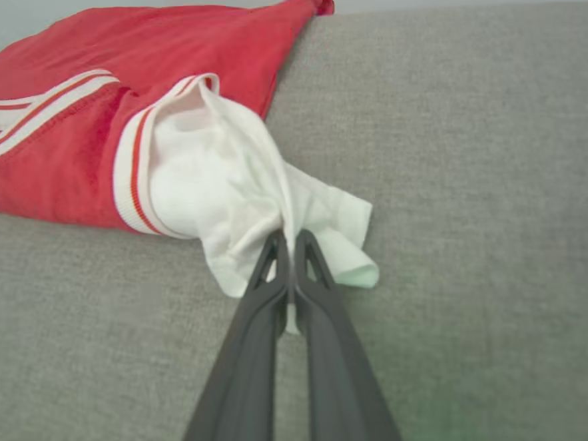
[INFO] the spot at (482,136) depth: 148 millimetres.
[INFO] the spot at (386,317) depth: 112 millimetres.
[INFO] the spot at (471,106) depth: 159 millimetres.
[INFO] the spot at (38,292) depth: 137 millimetres.
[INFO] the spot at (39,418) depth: 111 millimetres.
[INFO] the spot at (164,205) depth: 122 millimetres.
